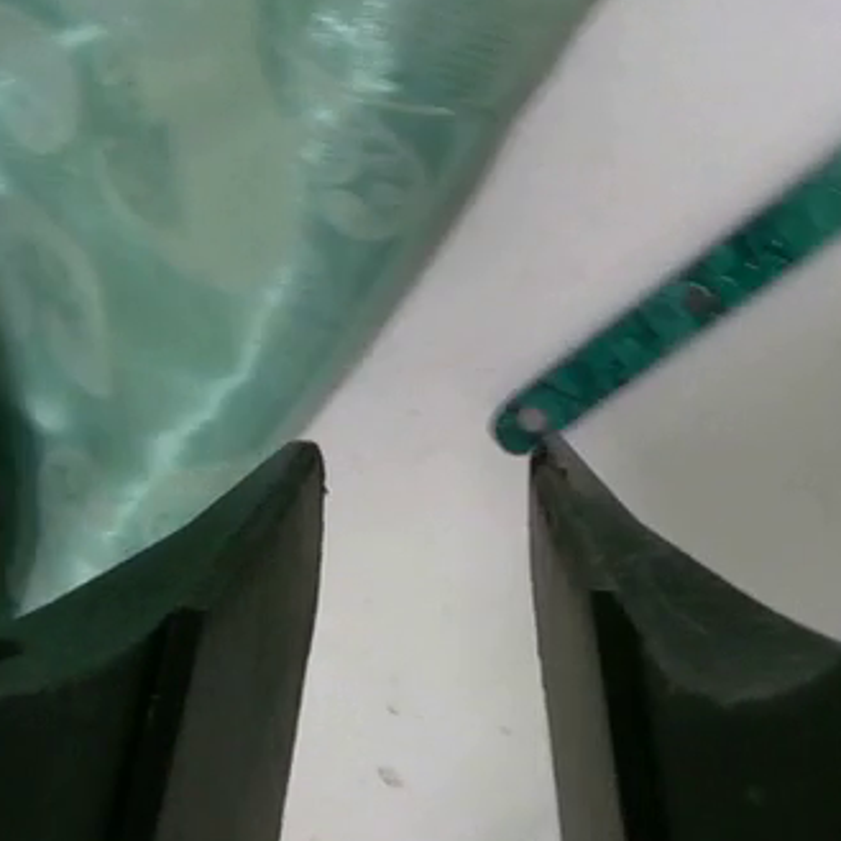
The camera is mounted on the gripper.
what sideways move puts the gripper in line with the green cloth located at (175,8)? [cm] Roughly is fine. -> 5cm left
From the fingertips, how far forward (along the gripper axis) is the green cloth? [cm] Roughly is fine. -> 10cm
